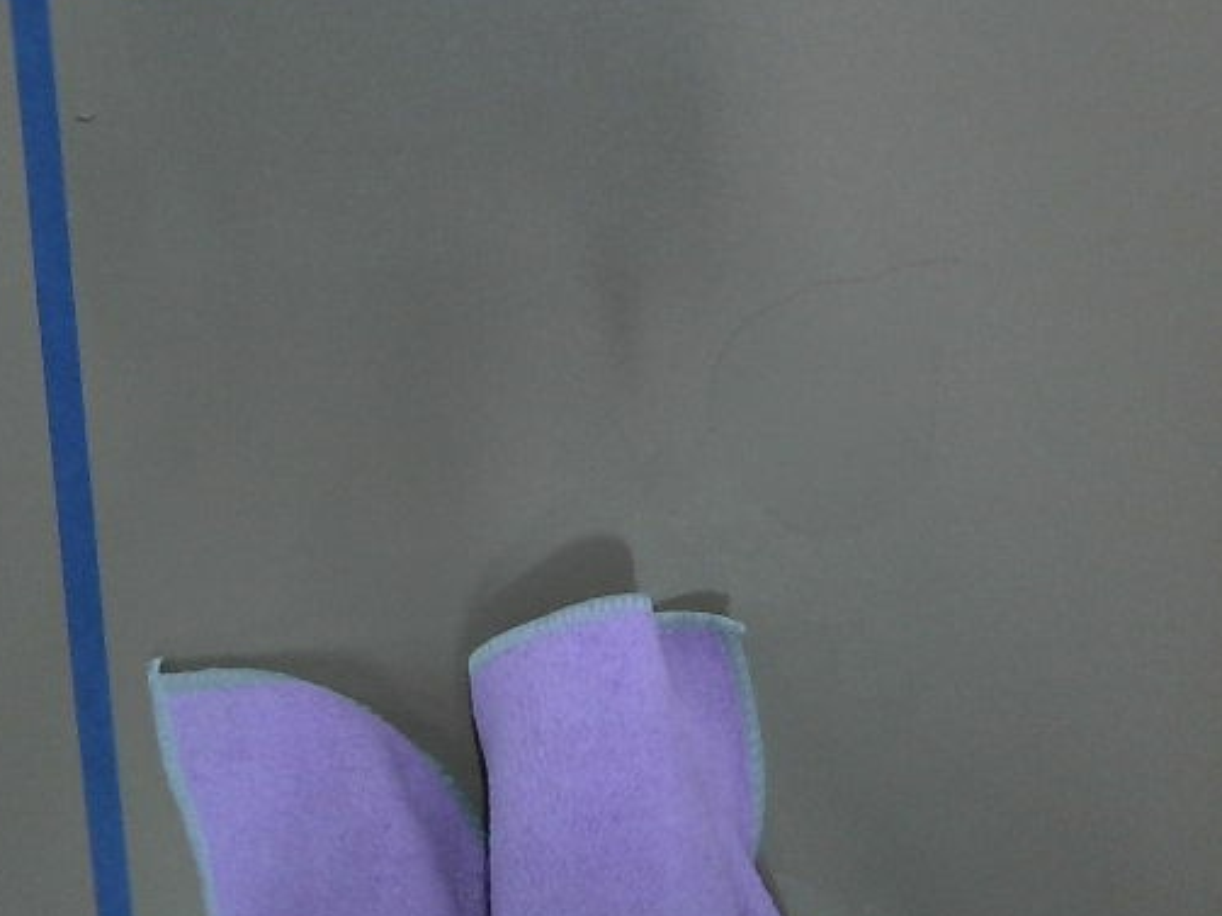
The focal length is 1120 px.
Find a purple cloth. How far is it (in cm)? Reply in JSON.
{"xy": [343, 863], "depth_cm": 28.4}
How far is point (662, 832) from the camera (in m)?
0.265
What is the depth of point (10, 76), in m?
0.292
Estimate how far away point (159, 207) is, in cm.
29.6
